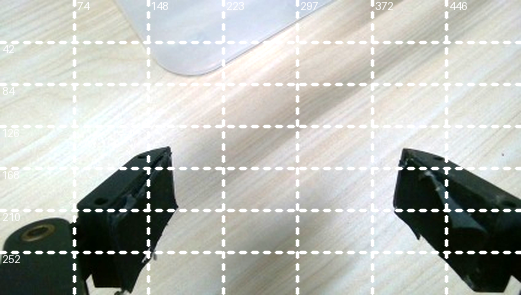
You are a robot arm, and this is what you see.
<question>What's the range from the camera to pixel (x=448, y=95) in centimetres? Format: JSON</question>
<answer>{"result_cm": 16.1}</answer>
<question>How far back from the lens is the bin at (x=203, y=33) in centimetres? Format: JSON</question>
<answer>{"result_cm": 16.9}</answer>
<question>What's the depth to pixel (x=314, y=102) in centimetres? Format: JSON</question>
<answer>{"result_cm": 15.8}</answer>
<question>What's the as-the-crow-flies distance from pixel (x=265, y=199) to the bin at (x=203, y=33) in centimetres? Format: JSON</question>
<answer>{"result_cm": 11.1}</answer>
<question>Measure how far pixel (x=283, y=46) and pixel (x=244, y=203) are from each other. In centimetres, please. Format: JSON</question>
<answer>{"result_cm": 10.0}</answer>
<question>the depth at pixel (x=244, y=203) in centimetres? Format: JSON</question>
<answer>{"result_cm": 14.2}</answer>
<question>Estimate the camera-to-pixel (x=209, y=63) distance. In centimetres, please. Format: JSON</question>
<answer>{"result_cm": 16.4}</answer>
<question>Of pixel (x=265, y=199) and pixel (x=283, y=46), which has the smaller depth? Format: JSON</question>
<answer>{"result": "pixel (x=265, y=199)"}</answer>
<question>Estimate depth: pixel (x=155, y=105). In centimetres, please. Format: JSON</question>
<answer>{"result_cm": 15.6}</answer>
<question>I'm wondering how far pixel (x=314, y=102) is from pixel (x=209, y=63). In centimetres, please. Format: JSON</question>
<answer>{"result_cm": 6.9}</answer>
